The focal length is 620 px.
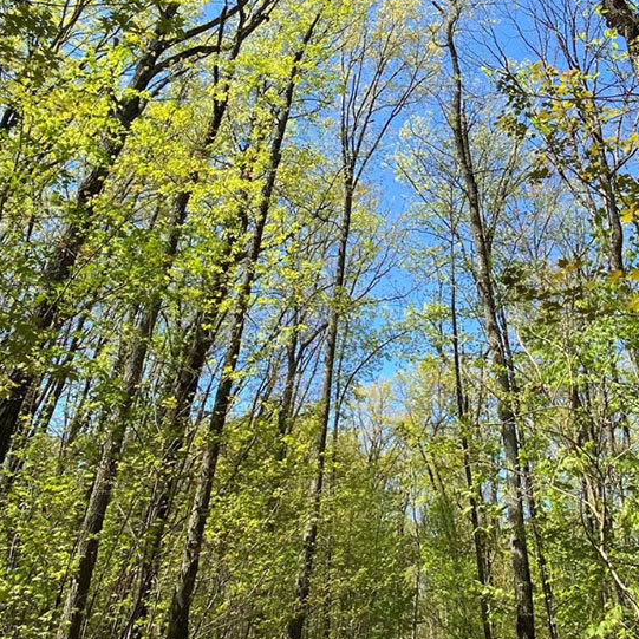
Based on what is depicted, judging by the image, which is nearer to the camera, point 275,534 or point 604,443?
point 604,443

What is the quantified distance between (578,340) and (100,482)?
5109mm

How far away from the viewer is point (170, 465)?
6052mm

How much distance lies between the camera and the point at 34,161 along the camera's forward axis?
547 cm

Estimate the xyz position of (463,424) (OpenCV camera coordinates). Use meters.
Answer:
(1.65, 1.21, 6.82)

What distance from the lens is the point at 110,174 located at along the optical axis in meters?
7.64

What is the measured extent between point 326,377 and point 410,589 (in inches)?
460

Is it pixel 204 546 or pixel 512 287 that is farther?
pixel 204 546

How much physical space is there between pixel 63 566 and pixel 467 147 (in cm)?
857

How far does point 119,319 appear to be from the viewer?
823cm

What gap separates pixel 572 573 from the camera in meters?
6.45

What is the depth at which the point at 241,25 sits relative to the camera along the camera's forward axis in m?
9.79

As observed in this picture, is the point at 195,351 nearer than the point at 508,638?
Yes

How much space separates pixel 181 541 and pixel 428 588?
18.6 metres

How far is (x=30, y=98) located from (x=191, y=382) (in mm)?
3279

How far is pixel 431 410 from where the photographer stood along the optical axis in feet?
64.2

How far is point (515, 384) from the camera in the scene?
22.6 feet

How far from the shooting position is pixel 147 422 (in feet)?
21.2

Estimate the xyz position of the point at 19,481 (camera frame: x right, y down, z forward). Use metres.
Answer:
(-3.43, 1.90, 7.38)

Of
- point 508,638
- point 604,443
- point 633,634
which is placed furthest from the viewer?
point 508,638

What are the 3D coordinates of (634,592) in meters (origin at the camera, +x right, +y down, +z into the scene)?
(2.07, 1.79, 3.75)

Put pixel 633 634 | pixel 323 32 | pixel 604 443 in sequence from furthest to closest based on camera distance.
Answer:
pixel 323 32 → pixel 604 443 → pixel 633 634

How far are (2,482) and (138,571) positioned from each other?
2.82m
